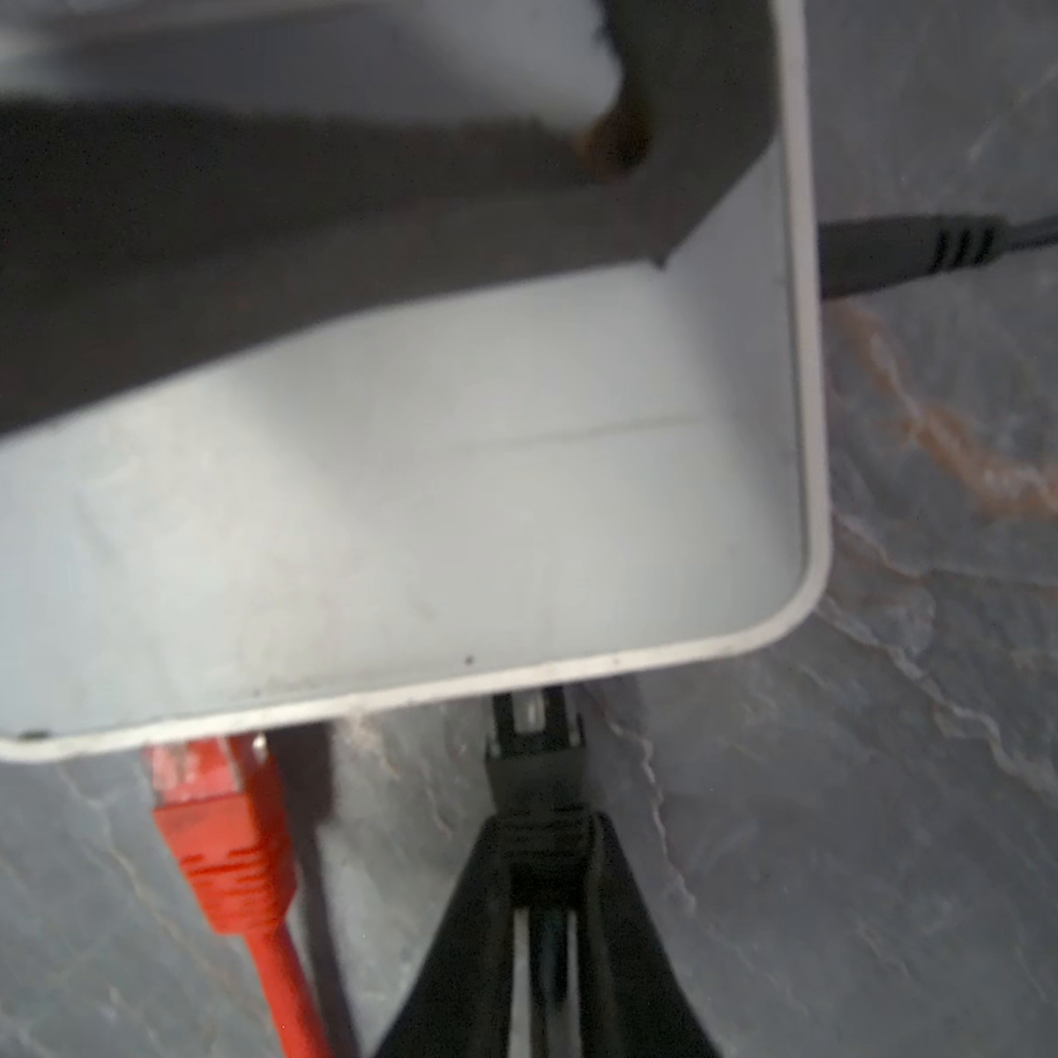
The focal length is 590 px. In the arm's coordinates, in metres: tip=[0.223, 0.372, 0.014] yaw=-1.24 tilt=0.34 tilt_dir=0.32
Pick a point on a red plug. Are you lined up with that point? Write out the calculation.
Red plug: pixel (219, 825)
Spot straight below the gripper: (535, 847)
Gap right in the picture: about -0.045 m
Gap up in the picture: about 0.009 m
Picture right, in the arm's axes = (cos(yaw), sin(yaw)) = (cos(-1.24), sin(-1.24)) = (0.325, -0.946)
Picture up, in the arm's axes = (-sin(yaw), cos(yaw)) = (0.946, 0.325)
Move = gap right * picture right + gap up * picture up = -0.045 * (0.325, -0.946) + 0.009 * (0.946, 0.325) = (-0.006, 0.045) m
Goal = tip + move = (0.223, 0.372) + (-0.006, 0.045) = (0.217, 0.417) m
Distance to move = sqrt((-0.006)^2 + 0.045^2) = 0.045 m
Lined up (within 0.02 m)? 0.045 >= 0.02, so no
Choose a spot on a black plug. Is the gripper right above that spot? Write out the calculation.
Black plug: pixel (534, 770)
Spot straight below the gripper: (535, 847)
Gap right in the picture: about 0.000 m
Gap up in the picture: about 0.019 m
Picture right, in the arm's axes = (cos(yaw), sin(yaw)) = (cos(-1.24), sin(-1.24)) = (0.325, -0.946)
Picture up, in the arm's axes = (-sin(yaw), cos(yaw)) = (0.946, 0.325)
Move = gap right * picture right + gap up * picture up = 0.000 * (0.325, -0.946) + 0.019 * (0.946, 0.325) = (0.018, 0.006) m
Goal = tip + move = (0.223, 0.372) + (0.018, 0.006) = (0.241, 0.378) m
Distance to move = sqrt(0.018^2 + 0.006^2) = 0.019 m
Lined up (within 0.02 m)? 0.019 < 0.02, so yes
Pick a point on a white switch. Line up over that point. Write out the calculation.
White switch: pixel (373, 512)
Spot straight below the gripper: (535, 847)
Gap right in the picture: about -0.018 m
Gap up in the picture: about 0.053 m
Picture right, in the arm's axes = (cos(yaw), sin(yaw)) = (cos(-1.24), sin(-1.24)) = (0.325, -0.946)
Picture up, in the arm's axes = (-sin(yaw), cos(yaw)) = (0.946, 0.325)
Move = gap right * picture right + gap up * picture up = -0.018 * (0.325, -0.946) + 0.053 * (0.946, 0.325) = (0.044, 0.034) m
Goal = tip + move = (0.223, 0.372) + (0.044, 0.034) = (0.267, 0.406) m
Distance to move = sqrt(0.044^2 + 0.034^2) = 0.056 m
Already lined up (within 0.02 m)? 0.056 >= 0.02, so no
